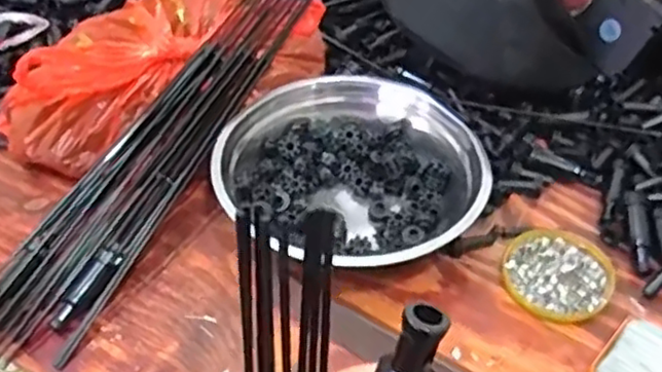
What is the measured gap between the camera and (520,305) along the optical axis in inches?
21.28

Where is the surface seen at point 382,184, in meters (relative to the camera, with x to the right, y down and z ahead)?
(0.046, -0.001, 0.612)

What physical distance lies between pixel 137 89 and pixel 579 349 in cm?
43.4

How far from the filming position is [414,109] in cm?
59.5

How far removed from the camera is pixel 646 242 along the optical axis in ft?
1.847

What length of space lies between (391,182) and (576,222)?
0.167 meters

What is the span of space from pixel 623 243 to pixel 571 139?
0.417 feet

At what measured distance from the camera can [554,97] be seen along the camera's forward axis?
2.278 ft

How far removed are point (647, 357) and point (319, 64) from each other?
39.0 centimetres

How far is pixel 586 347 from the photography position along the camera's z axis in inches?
20.00

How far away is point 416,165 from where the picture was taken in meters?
0.627

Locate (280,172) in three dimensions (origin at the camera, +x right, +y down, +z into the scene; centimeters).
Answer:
(-4.6, -1.2, 62.6)

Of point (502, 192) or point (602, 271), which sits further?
point (502, 192)

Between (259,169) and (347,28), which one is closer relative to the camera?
(259,169)

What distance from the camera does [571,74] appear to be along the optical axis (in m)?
0.686

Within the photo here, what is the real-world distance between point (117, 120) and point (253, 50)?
0.462 ft

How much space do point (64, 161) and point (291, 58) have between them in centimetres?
23.1

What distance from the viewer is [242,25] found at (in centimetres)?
66.7

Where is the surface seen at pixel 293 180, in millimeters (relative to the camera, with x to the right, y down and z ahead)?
(-33, -5, 617)

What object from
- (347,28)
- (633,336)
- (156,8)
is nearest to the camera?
(633,336)

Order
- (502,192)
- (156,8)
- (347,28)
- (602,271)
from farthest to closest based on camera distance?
(347,28) > (156,8) > (502,192) > (602,271)

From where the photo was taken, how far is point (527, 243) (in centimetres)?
57.7

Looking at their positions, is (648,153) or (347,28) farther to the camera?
(347,28)
